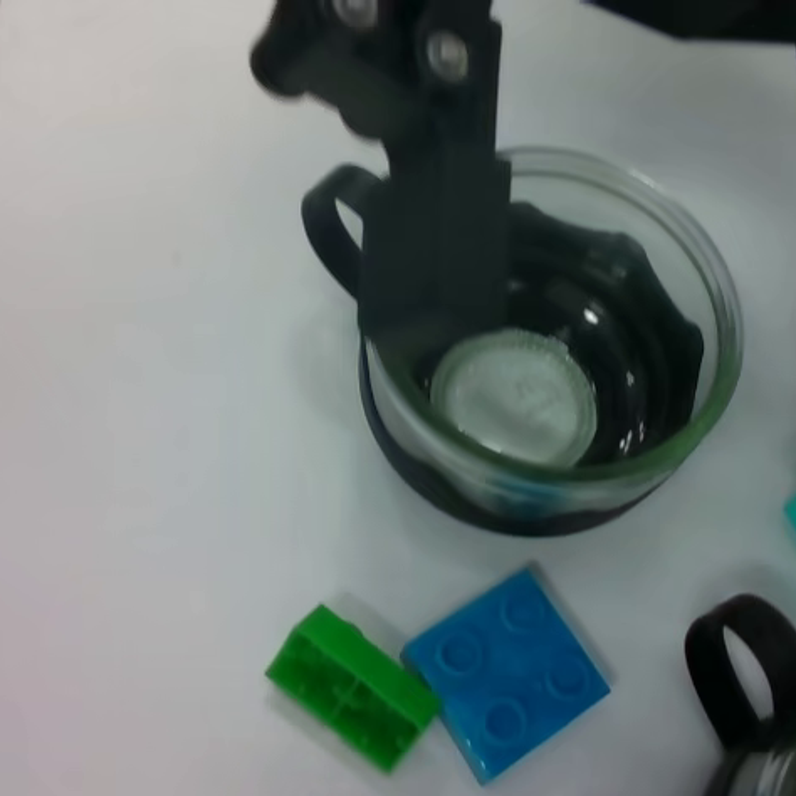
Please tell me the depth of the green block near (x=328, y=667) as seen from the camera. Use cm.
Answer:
approx. 19.7 cm
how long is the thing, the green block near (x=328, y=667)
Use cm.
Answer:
approx. 3.1 cm
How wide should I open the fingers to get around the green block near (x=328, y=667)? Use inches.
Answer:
approx. 0.7 in
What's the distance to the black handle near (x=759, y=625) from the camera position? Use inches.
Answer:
approx. 8.3 in
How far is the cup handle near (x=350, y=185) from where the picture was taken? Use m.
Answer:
approx. 0.203 m
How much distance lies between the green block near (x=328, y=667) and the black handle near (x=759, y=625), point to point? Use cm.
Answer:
approx. 8.8 cm
